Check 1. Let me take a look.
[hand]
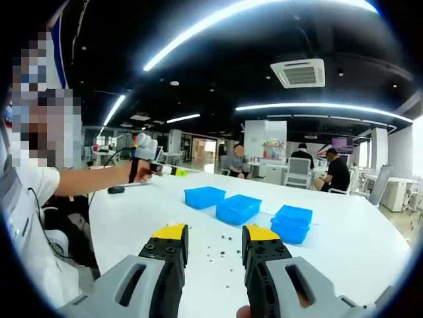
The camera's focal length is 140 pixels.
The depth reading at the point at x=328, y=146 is 4.02 m.
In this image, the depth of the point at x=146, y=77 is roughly 2.64 m.
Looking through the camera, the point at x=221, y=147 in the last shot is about 4.80 m away.
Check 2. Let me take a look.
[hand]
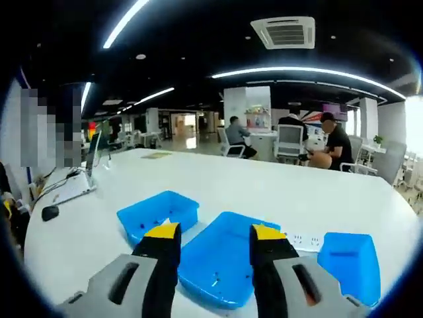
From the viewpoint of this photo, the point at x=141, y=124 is 4.53 m away.
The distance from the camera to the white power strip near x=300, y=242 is 0.22 m.
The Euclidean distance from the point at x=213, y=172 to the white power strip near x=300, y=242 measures 0.51 m.
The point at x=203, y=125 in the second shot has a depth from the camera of 4.49 m.
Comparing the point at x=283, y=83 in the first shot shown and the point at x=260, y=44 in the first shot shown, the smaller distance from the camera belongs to the point at x=260, y=44 in the first shot shown.
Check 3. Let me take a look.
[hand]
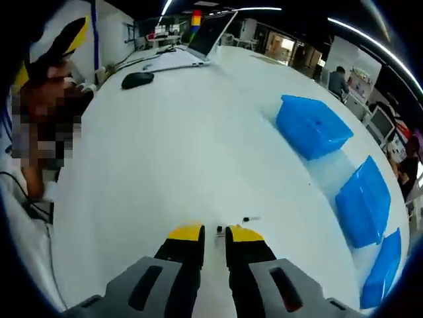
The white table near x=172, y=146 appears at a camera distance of 0.18 m.
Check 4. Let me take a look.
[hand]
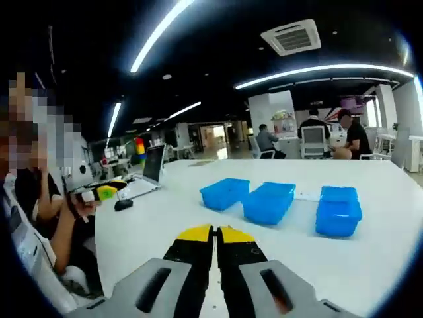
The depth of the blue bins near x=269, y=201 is 0.44 m.
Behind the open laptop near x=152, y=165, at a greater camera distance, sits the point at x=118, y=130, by 4.05 m.
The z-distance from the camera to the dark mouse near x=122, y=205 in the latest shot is 0.50 m.
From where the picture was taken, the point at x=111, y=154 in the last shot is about 4.75 m away.
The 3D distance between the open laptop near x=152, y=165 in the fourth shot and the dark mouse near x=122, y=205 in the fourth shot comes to 0.40 m.
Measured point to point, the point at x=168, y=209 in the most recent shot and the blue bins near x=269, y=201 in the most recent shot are 0.37 m apart.
